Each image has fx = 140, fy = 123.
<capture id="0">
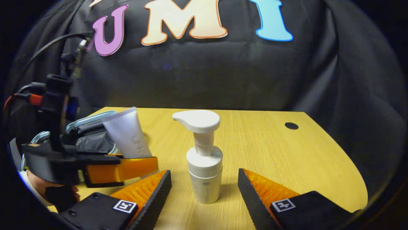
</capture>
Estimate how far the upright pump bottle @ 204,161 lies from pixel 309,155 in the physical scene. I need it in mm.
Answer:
325 mm
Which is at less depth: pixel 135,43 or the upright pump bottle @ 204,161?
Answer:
the upright pump bottle @ 204,161
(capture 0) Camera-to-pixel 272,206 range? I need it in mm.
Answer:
62 mm
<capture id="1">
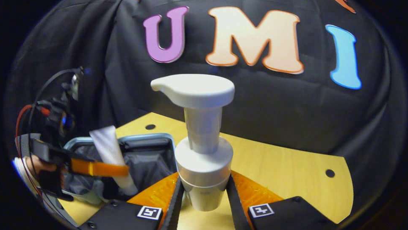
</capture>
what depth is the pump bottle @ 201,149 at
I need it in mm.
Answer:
87 mm
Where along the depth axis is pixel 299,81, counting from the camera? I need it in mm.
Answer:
387 mm
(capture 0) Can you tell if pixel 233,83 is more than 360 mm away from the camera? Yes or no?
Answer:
yes
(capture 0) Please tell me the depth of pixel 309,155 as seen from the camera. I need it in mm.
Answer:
274 mm
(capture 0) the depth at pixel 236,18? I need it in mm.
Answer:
414 mm
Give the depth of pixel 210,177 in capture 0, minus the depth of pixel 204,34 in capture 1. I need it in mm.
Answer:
-323 mm
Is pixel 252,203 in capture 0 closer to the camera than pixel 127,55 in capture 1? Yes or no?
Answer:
yes
